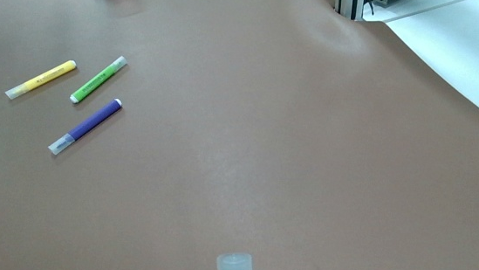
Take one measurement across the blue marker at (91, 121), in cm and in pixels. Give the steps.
Physical span ≈ 12.9 cm
Edge pixels: (52, 151), (120, 101)
Apparent span = √((120 − 52)² + (151 − 101)²) = 84 px
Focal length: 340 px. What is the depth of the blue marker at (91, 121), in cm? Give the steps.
Distance = focal length × physical span ÷ apparent span = 340 × 12.9 ÷ 84 = 52.2 cm
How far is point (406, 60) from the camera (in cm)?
55.3
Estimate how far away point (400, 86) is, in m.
0.513
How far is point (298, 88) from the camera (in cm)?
53.6
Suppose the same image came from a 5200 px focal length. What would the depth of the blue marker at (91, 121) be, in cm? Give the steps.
Distance = focal length × physical span ÷ apparent span = 5200 × 12.9 ÷ 84 = 798.6 cm
